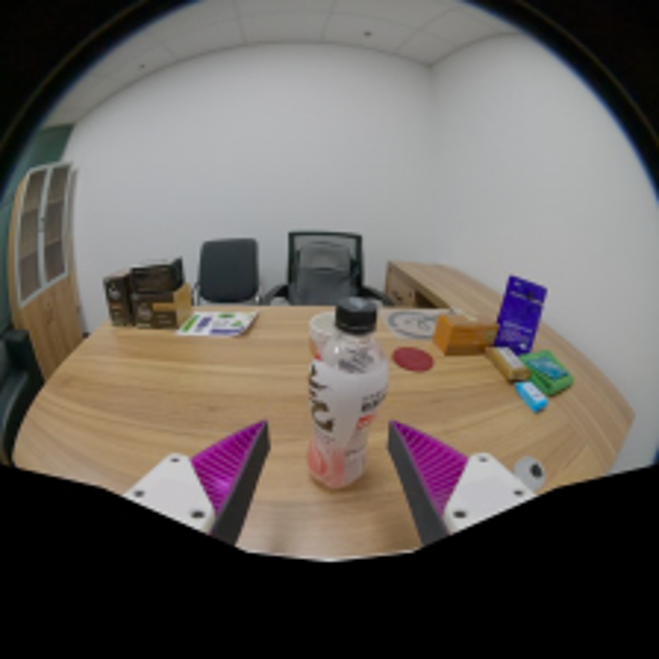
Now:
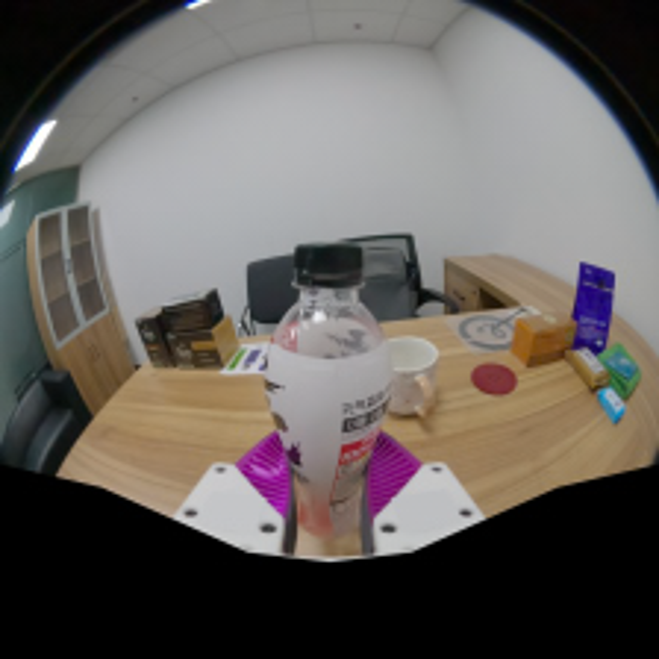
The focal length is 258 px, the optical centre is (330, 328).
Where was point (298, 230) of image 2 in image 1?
[256, 217]
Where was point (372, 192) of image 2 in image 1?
[332, 191]
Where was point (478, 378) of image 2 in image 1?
[398, 357]
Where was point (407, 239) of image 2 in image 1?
[356, 240]
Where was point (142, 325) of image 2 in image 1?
[110, 283]
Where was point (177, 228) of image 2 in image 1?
[144, 198]
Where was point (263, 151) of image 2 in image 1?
[239, 136]
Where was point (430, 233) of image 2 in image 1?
[380, 237]
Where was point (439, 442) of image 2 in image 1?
hidden
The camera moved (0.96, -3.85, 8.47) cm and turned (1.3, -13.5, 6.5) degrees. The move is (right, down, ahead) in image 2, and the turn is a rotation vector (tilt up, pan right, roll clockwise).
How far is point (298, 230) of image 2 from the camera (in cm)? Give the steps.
Same point in image 1: (256, 217)
Lens distortion: too large to triangulate
Depth by eye ≈ 158.3 cm
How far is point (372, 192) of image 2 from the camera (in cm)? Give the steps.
Same point in image 1: (332, 191)
Lens distortion: too large to triangulate
Depth by eye ≈ 146.1 cm
